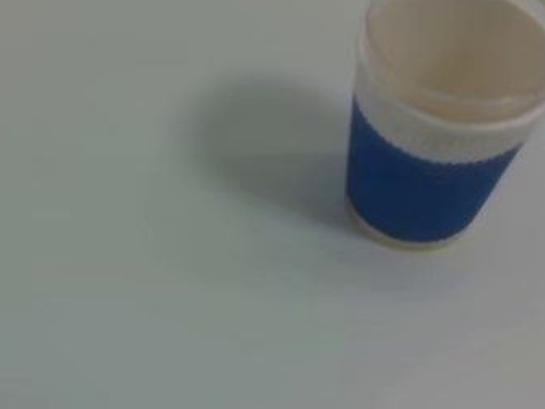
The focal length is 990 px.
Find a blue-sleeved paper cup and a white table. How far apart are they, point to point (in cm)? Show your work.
Blue-sleeved paper cup: pixel (449, 121), depth ~ 32.3 cm
White table: pixel (22, 284), depth ~ 38.6 cm
Offset in the image plane ~ 15.6 cm
Depth offset = 38.6 - 32.3 = 6.3 cm
Straight-line distance = sqrt(offset in the image plane**2 + depth offset**2) = sqrt(15.6**2 + 6.3**2) = 16.8 cm
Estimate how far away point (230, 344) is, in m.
0.370
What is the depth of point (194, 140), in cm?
43.3
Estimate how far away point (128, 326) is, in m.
0.374
